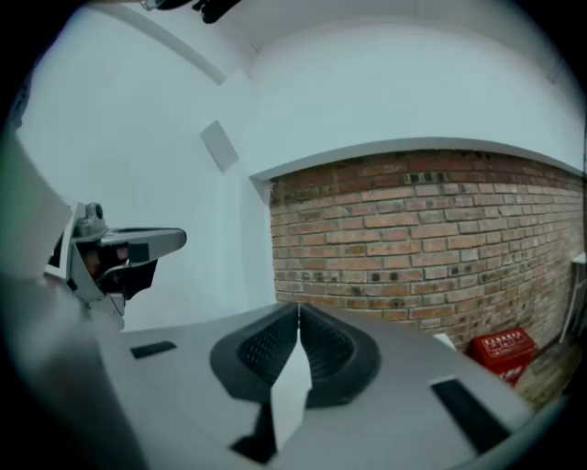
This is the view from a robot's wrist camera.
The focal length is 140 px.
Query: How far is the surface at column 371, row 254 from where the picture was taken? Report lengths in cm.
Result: 55.3cm
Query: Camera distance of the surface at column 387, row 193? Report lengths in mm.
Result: 534mm
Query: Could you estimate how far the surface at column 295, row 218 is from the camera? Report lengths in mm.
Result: 707mm
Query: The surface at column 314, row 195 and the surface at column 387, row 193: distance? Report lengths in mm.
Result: 342mm
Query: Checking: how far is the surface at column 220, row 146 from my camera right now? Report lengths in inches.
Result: 22.2in
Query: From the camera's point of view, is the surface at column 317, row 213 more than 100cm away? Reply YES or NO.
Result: NO
